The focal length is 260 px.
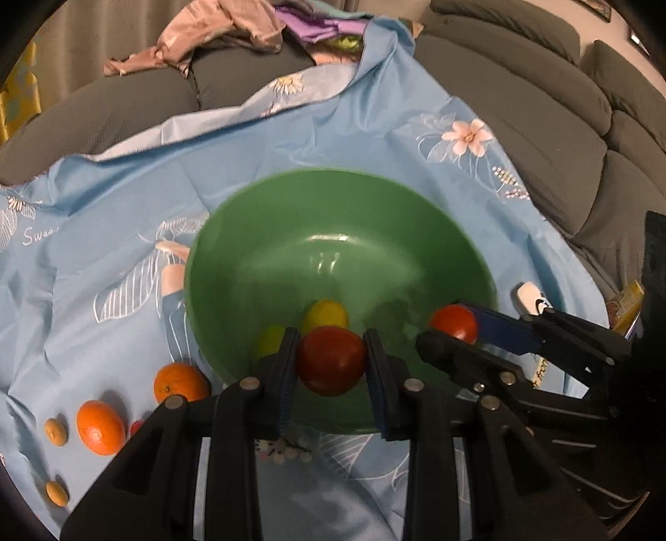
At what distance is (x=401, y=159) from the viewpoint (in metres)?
0.432

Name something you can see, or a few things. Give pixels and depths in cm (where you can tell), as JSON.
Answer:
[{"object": "dark red tomato", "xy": [331, 360], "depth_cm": 9.6}, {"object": "blue cloth", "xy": [104, 250]}, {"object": "green bowl", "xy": [291, 217], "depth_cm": 22.7}]

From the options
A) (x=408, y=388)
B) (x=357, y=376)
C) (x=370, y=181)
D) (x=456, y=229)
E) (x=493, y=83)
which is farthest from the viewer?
(x=493, y=83)

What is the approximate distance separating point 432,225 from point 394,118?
1.379ft

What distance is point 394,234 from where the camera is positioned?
0.797 feet

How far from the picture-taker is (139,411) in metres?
0.136

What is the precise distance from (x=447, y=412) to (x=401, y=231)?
0.196 meters

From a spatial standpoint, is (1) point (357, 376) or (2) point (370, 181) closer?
(1) point (357, 376)

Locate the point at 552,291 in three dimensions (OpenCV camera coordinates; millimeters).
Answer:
(316, 27, 267)

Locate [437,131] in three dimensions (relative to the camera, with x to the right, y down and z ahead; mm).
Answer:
(230, -313, 472)

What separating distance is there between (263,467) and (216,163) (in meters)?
0.382

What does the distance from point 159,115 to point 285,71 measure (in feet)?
0.878

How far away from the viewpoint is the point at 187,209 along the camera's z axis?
0.264m

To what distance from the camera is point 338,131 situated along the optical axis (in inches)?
17.55

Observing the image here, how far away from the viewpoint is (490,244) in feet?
1.057

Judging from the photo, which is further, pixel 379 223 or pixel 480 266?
pixel 379 223

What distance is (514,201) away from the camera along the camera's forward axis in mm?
382

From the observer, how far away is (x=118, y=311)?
163mm
